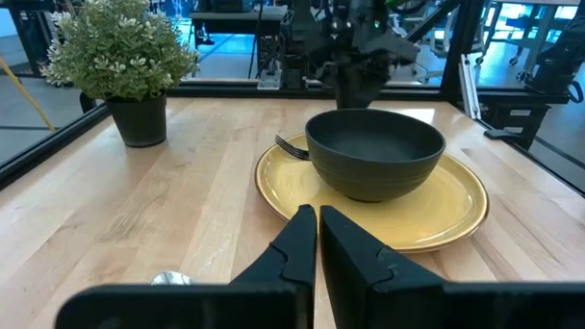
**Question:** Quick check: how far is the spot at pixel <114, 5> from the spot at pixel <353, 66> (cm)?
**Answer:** Looks like 31.6cm.

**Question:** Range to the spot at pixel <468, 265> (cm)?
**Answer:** 28.6cm, roughly.

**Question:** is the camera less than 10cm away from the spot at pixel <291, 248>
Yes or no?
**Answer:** yes

